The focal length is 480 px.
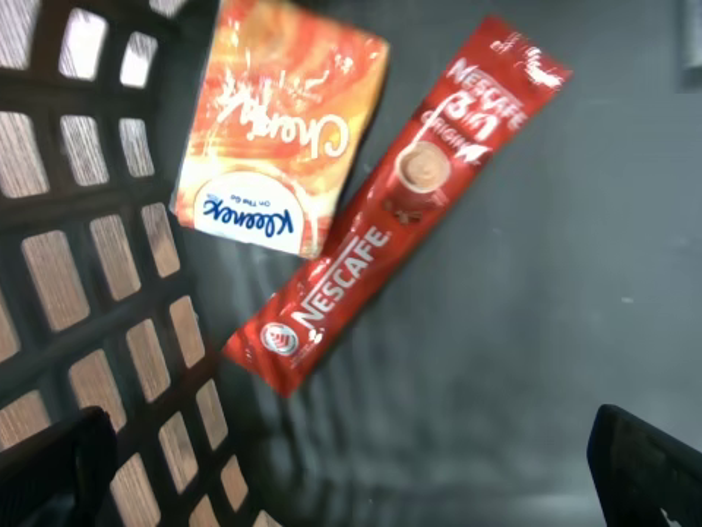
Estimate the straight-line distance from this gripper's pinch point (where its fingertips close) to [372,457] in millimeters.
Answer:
124

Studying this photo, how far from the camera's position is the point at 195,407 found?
0.571 feet

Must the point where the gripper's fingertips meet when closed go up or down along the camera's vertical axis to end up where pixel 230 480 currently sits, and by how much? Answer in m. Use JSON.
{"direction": "down", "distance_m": 0.053}

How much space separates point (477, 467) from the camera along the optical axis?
20.1 centimetres

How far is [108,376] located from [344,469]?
116mm

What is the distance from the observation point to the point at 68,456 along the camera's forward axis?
8.0 centimetres

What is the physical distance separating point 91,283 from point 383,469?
14.3 cm

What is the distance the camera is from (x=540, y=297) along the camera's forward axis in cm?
17.8

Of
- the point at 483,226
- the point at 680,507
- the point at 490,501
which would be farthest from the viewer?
the point at 490,501

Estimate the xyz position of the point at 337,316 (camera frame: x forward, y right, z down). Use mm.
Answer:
(180, -5, 20)

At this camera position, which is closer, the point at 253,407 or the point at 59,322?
the point at 59,322

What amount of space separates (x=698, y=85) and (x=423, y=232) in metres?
0.100

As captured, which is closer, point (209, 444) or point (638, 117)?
point (638, 117)

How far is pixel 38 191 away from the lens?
121 millimetres

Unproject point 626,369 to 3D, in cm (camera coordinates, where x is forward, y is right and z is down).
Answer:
(18.0, 10.6, 4.1)

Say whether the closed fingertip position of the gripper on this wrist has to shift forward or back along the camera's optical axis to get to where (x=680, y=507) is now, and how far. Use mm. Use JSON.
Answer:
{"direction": "back", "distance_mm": 26}

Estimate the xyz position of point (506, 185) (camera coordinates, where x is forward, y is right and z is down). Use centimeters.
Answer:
(16.9, 5.6, -2.8)

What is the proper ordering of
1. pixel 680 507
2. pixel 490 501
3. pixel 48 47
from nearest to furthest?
1. pixel 680 507
2. pixel 48 47
3. pixel 490 501

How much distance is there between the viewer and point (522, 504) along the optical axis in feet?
0.661

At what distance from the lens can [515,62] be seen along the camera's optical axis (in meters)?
0.155

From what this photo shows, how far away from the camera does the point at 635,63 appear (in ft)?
0.501

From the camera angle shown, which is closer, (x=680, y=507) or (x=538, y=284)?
(x=680, y=507)

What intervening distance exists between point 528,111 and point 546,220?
0.039 metres

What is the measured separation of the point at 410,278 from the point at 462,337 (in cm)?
3.1

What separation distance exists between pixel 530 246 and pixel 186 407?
0.137 meters

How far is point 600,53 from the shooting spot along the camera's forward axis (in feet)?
0.503

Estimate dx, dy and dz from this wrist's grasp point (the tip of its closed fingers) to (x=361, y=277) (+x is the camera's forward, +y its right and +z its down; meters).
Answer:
(0.079, 0.005, -0.029)
